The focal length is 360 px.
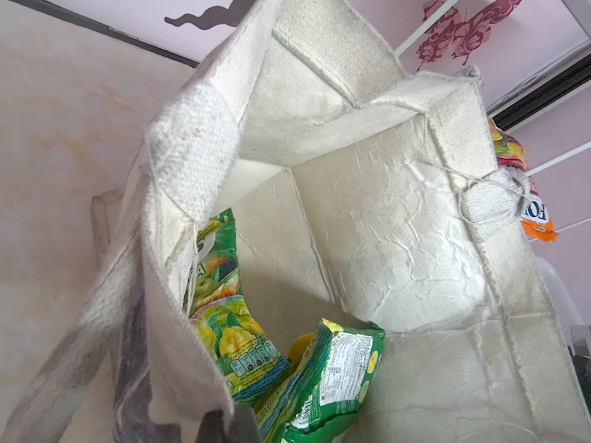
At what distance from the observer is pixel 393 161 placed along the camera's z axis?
26.6cm

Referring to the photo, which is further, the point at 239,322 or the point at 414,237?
the point at 414,237

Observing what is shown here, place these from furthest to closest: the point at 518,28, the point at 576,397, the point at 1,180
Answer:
the point at 518,28
the point at 1,180
the point at 576,397

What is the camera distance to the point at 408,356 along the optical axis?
11.70 inches

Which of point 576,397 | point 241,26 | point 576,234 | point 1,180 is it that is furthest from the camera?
point 576,234

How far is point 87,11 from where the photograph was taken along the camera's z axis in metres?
0.450

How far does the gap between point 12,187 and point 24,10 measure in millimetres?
231

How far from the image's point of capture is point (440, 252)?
0.879 ft

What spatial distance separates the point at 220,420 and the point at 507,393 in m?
0.233

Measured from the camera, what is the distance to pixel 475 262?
25.8cm

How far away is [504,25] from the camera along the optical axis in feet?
2.325

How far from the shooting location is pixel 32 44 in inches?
14.45

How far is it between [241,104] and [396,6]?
585 mm

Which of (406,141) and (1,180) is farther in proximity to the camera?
(1,180)

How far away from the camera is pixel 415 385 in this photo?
0.956 feet

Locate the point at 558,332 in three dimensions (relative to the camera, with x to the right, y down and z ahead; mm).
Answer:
(147, 61, 241)

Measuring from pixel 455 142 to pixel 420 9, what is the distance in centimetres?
48.6

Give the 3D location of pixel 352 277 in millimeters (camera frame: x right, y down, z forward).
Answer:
(44, 44, 313)

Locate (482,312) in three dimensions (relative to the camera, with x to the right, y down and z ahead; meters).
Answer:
(0.119, 0.057, 0.266)

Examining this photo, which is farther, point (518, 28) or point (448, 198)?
point (518, 28)

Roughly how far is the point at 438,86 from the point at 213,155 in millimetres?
159

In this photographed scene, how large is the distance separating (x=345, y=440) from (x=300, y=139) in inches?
8.99

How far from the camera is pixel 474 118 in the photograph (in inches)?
9.34
